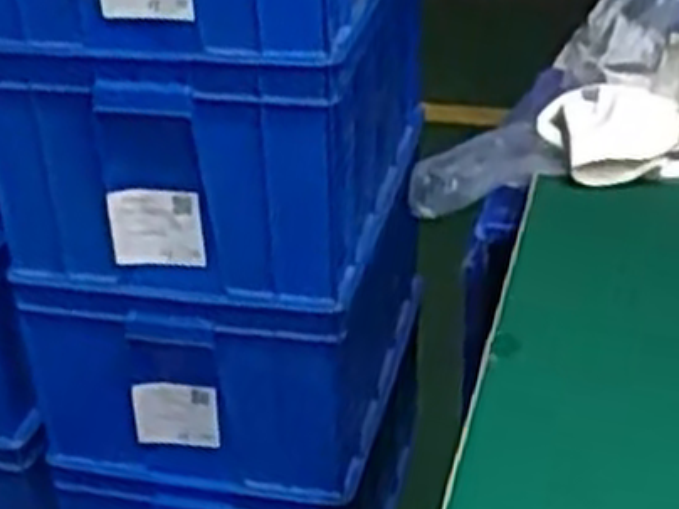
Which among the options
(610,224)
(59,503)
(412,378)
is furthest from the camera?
(412,378)

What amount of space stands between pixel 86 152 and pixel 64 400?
0.376 m

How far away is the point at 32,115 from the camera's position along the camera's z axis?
1333 millimetres

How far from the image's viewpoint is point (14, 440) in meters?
1.615

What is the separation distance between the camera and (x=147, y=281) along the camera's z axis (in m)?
1.409

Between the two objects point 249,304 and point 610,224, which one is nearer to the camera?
point 610,224

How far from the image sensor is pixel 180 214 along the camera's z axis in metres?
1.352

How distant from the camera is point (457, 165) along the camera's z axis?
41.49 inches

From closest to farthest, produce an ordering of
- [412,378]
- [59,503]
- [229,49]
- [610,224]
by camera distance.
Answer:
1. [610,224]
2. [229,49]
3. [59,503]
4. [412,378]

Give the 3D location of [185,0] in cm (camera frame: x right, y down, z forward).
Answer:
(-15.0, -24.6, 121.5)

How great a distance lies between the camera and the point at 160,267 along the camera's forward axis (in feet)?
4.576

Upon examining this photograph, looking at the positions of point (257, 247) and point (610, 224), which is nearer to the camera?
point (610, 224)

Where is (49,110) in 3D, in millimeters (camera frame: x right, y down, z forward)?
(-309, -154, 1319)

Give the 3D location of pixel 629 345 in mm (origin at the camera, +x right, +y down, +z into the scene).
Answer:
(223, 70, 969)

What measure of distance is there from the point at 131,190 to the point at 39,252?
15.9 cm

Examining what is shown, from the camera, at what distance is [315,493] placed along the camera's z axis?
58.78 inches

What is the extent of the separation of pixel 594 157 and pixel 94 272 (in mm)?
648

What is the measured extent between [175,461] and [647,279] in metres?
0.760

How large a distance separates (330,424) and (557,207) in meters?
0.533

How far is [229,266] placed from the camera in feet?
4.467

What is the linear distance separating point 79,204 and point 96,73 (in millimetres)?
169

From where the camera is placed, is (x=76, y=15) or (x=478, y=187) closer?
(x=478, y=187)

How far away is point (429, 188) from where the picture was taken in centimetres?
106.6
